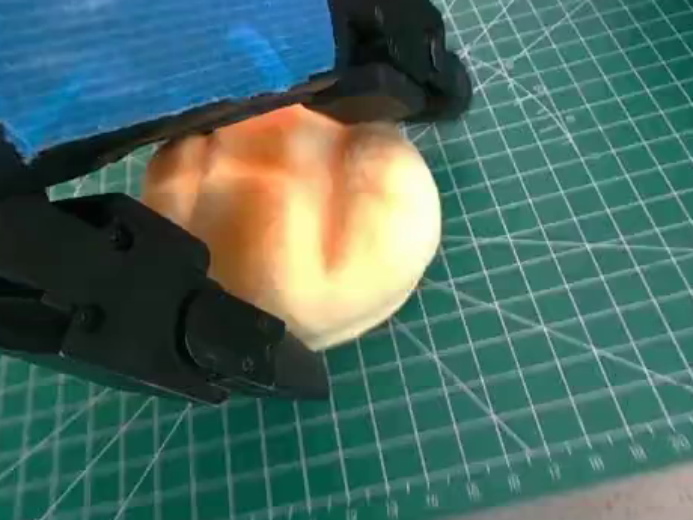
The picture puts the bun located at <323, 234> at a depth of 13.7 centimeters.
The picture puts the mat located at <592, 258> at a depth of 16.0 centimeters.
The picture puts point <687, 448> at a depth of 13.3 centimeters.
The picture puts point <473, 263> at a depth of 16.6 centimeters.
The picture puts point <42, 455> at a depth of 16.1 centimeters.
The picture puts point <534, 368> at a depth of 14.8 centimeters.
Between point <464, 45> and point <365, 172>, the one more in the foreground is point <365, 172>.
In camera coordinates, point <592, 151> has a depth of 17.7 centimeters.
